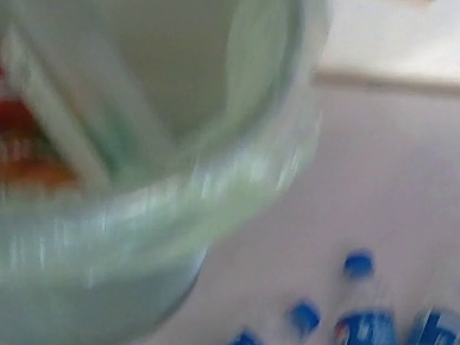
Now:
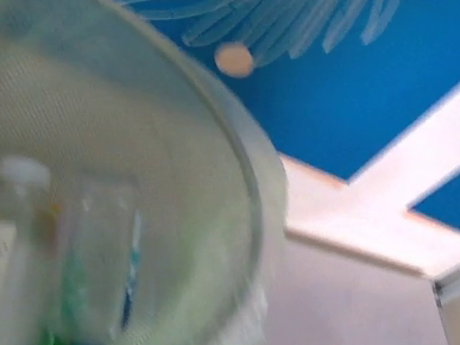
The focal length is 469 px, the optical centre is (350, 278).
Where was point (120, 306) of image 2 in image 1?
hidden
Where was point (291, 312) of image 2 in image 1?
[403, 165]
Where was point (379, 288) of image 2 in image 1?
out of view
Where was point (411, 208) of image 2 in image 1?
out of view
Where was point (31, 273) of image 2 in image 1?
[109, 146]
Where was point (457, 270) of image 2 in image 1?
out of view
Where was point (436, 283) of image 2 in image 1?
out of view
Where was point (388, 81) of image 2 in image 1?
out of view
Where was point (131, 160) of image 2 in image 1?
out of view
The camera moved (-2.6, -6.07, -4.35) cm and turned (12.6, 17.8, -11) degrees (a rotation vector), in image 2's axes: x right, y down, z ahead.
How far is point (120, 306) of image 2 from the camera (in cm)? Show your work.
In image 1: hidden, so can't triangulate
Estimated depth ≈ 33.9 cm
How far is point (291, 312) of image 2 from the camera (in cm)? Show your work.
In image 1: (403, 165)
Lens distortion: small
Without the rotation = (403, 165) rotated by (-12.6, -17.8, 11) degrees = (267, 268)
Parallax in y = 268 - 312 = -44 px
Pixels from centre = 268 - 278 = -10 px
Depth = (focal length * move down - pixels from centre * move ahead) / parallax = (469 * (-6.07) - (-10) * (-4.35)) / (-44) = (-2846.83 - 43.5) / (-44) = -2890.33 / (-44) = 65.7 cm
